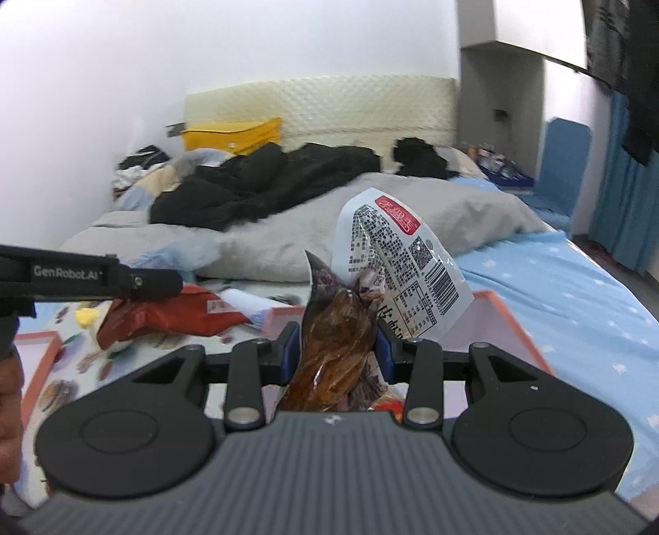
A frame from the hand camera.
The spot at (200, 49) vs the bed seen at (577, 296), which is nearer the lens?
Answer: the bed seen at (577, 296)
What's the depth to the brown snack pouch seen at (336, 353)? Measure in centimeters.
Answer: 11.8 cm
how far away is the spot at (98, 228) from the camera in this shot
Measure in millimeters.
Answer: 825 mm
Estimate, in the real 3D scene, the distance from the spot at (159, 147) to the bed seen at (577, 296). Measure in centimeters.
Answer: 251.0 cm
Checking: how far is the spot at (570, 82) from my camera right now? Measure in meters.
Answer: 1.247 m
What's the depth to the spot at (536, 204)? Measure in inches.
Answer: 57.3 in
